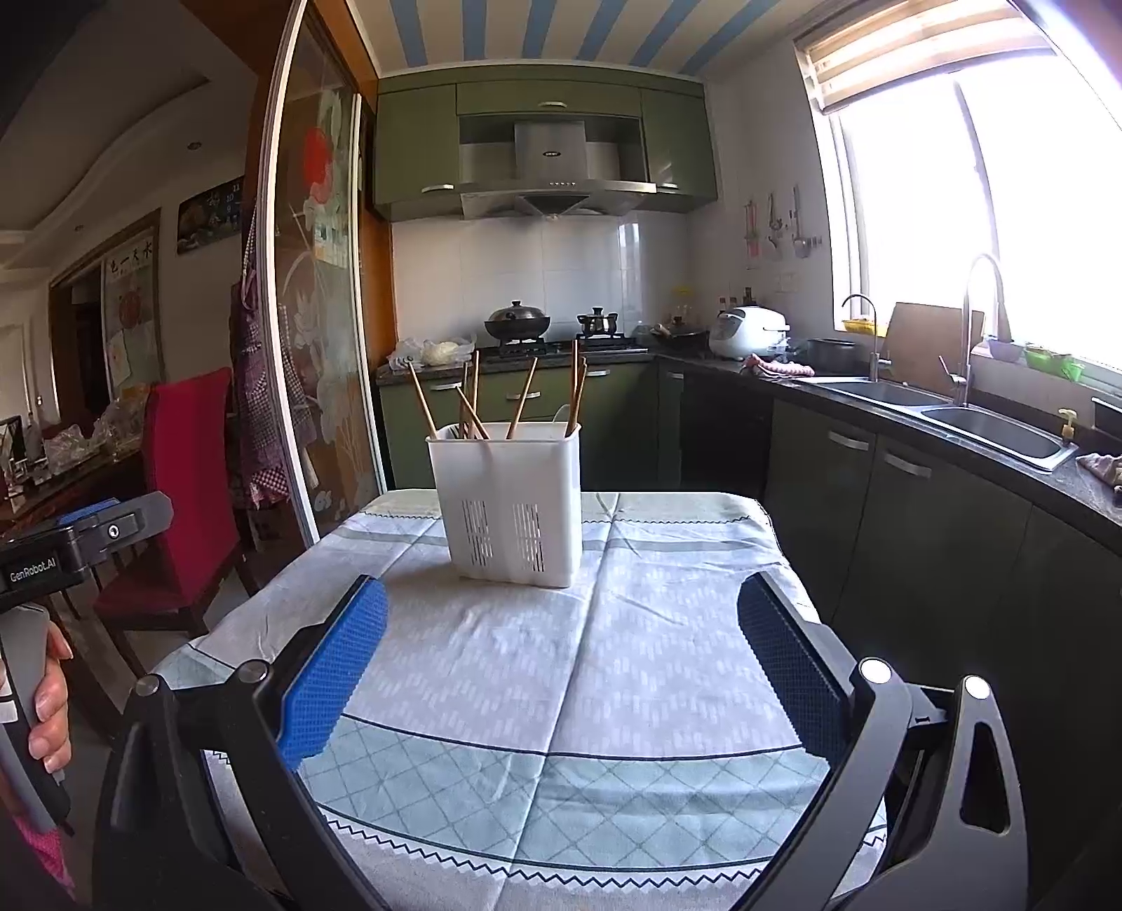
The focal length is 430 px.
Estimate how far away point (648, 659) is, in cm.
31.8
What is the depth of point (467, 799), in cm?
20.1
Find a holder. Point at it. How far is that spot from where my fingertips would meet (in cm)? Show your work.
Where the fingertips would meet: pixel (561, 581), depth ≈ 12.9 cm
Holder: pixel (515, 509), depth ≈ 39.9 cm
Ahead = object depth - fingertip depth = 39.9 - 12.9 = 27.0 cm
Right of the fingertips ≈ -4.1 cm
Down from the fingertips ≈ 0.6 cm
Distance = √(ahead² + right² + down²) = √(27.0² + (-4.1)² + 0.6²) = 27.3 cm
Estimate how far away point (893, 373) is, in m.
1.054
